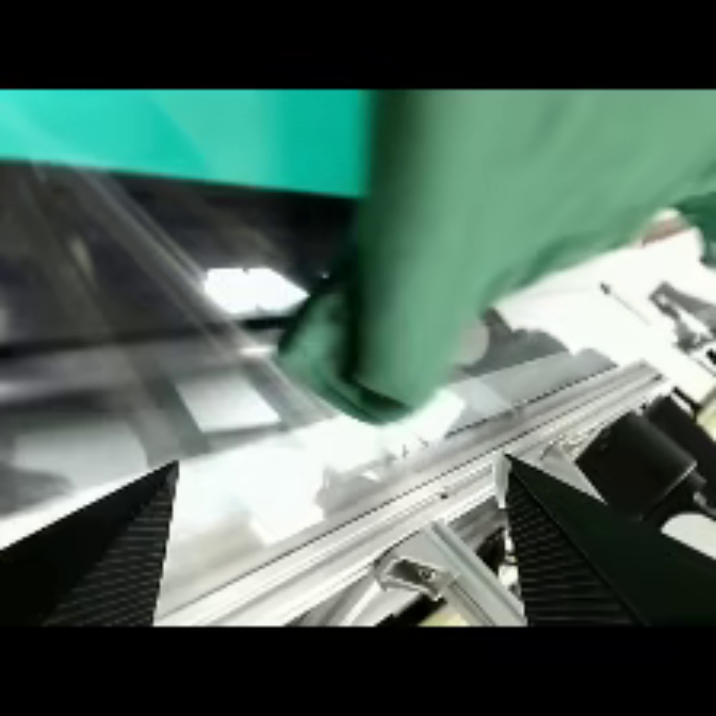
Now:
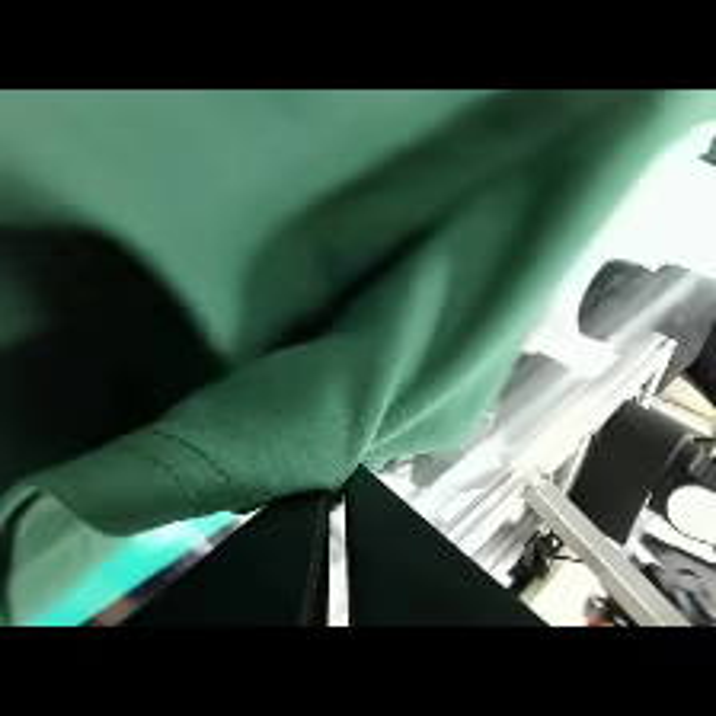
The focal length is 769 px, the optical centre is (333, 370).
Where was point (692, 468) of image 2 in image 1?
[695, 497]
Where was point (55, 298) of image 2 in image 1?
out of view
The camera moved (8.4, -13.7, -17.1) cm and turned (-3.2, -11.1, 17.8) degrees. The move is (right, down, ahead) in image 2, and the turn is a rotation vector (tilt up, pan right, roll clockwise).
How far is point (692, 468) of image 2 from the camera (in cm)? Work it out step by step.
Match in image 1: (695, 497)
Lens distortion: small
With the camera's turn undone = (695, 497) rotated by (3.2, 11.1, -17.8) degrees = (913, 312)
Shift in x = 913 - 692 = 221 px
Pixels from centre = 913 - 333 = 580 px
Depth = (focal length * move right - pixels from centre * move ahead) / shift = (769 * 8.4 - 580 * (-17.1)) / 221 = (6459.6 - (-9918)) / 221 = 16377.6 / 221 = 74.1 cm
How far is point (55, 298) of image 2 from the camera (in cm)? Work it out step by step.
Match in image 1: out of view, so can't triangulate
Depth ≈ 23.4 cm
